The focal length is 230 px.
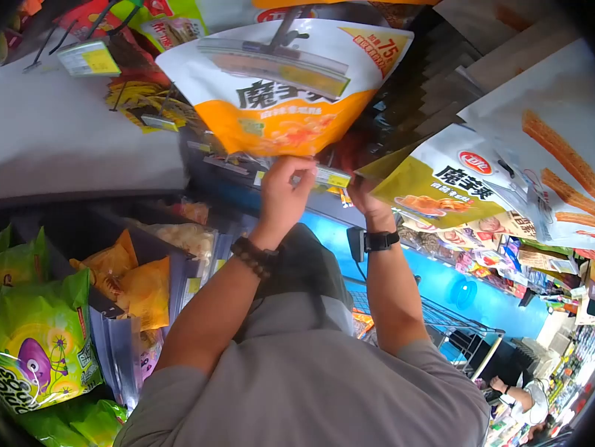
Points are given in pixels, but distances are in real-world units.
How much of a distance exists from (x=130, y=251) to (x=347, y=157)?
18.48 inches

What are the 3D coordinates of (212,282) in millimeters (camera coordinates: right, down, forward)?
(-144, 100, 361)

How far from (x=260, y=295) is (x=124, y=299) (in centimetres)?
32.2

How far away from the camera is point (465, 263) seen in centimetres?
122.0

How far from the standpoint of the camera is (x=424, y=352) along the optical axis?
288 mm

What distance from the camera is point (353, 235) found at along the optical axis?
0.450 m

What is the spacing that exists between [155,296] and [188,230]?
0.260 m

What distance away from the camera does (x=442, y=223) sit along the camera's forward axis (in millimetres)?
344

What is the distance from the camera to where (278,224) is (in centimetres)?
38.2

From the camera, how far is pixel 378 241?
42.3cm

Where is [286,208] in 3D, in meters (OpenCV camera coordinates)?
(-0.018, -0.025, 0.377)

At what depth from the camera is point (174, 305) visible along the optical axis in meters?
0.427

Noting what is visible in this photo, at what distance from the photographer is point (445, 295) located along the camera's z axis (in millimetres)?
1544

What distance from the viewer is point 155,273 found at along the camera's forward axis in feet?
1.155

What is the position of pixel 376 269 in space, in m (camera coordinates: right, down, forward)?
(0.156, 0.090, 0.429)
